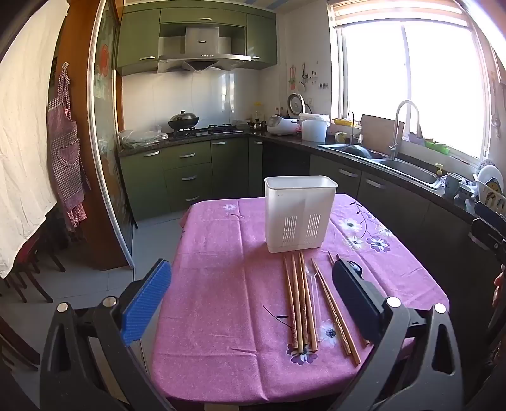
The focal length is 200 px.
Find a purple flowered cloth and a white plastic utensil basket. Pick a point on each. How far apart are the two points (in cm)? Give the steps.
Purple flowered cloth: pixel (224, 339), depth ~ 24.6 cm
White plastic utensil basket: pixel (297, 203), depth ~ 36.7 cm
Difference across the image ~ 24.6 cm
Depth difference = 36.7 - 24.6 = 12.1 cm
Total distance = sqrt(difference across the image**2 + depth difference**2) = sqrt(24.6**2 + 12.1**2) = 27.4 cm
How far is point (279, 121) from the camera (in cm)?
155.1
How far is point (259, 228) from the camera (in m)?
0.52
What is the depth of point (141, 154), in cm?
147.8
